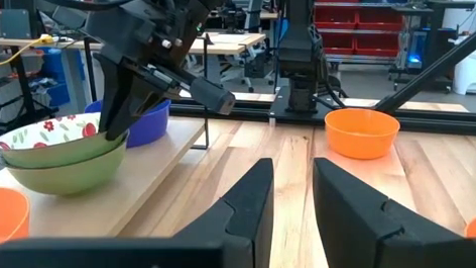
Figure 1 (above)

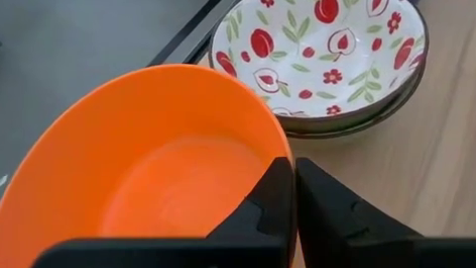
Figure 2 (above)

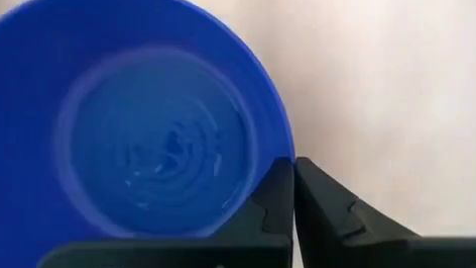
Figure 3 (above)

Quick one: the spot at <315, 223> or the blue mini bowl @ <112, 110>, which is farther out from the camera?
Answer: I think the blue mini bowl @ <112, 110>.
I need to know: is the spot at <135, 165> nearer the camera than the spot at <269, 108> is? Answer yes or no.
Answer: No
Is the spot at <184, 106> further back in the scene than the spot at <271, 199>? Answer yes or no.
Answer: Yes
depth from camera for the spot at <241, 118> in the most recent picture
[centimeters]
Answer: The spot at <241, 118> in the most recent picture sits about 14.6 centimetres away.
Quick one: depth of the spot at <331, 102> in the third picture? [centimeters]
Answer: It's roughly 14.9 centimetres from the lens.
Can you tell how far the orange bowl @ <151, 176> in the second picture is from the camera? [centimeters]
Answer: About 16.3 centimetres from the camera.
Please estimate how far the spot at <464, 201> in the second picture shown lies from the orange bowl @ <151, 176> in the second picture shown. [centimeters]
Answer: Looks like 20.3 centimetres.
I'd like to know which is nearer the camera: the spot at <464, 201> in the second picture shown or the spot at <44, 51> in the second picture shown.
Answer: The spot at <464, 201> in the second picture shown, by the look of it.
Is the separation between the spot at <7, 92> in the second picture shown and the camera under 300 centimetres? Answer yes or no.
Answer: Yes
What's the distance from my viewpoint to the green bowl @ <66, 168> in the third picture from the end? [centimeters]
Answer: It's 31.5 centimetres away.
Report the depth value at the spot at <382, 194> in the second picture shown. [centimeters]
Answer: The depth is 22.9 centimetres.
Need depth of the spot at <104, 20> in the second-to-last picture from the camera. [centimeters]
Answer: 191.7 centimetres or so.
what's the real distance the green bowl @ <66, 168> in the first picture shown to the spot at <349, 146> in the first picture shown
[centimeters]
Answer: Somewhere around 38.2 centimetres.
